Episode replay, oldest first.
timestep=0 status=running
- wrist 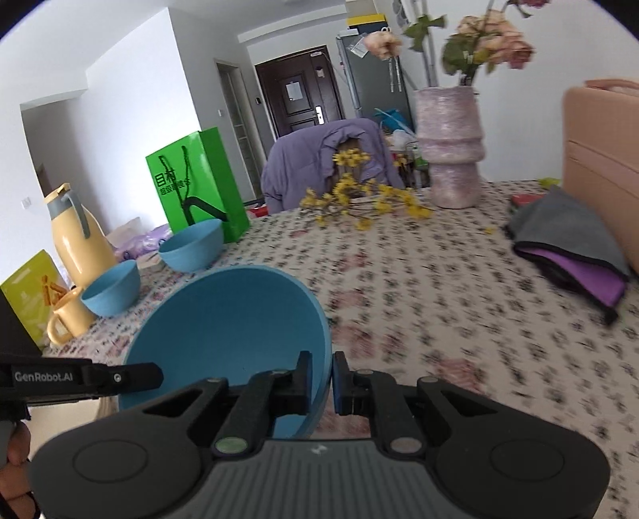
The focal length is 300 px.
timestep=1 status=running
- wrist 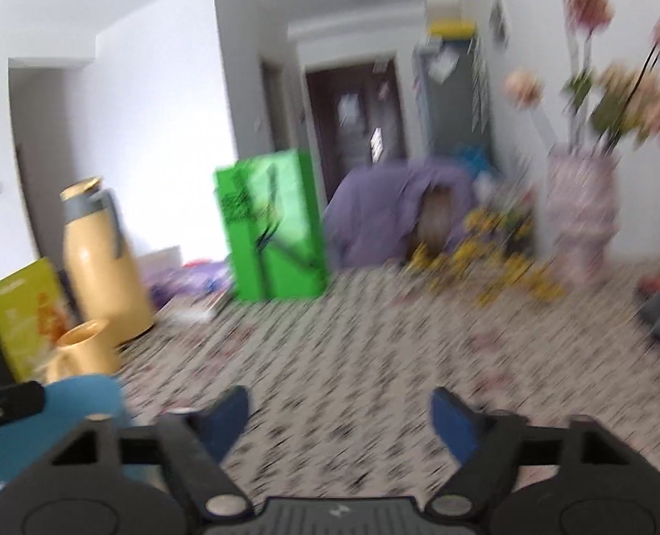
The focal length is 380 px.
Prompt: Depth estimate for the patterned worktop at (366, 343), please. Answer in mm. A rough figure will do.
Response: 527 millimeters

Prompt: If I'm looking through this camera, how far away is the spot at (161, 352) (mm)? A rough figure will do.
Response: 594 millimeters

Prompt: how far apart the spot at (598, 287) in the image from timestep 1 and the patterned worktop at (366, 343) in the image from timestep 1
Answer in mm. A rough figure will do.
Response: 432 millimeters

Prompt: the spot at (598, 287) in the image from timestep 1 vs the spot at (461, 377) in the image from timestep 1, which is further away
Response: The spot at (598, 287) in the image from timestep 1

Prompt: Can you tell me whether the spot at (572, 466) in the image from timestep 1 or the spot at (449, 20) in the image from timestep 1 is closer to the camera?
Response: The spot at (572, 466) in the image from timestep 1

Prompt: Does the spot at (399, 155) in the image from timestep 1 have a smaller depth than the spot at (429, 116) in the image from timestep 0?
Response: No

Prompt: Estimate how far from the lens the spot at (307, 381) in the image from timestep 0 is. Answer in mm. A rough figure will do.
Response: 101 millimeters

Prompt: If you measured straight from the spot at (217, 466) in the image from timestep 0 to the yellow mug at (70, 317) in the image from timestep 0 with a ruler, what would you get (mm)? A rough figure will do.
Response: 670 millimeters

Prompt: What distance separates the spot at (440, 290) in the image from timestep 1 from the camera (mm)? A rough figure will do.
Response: 663 millimeters

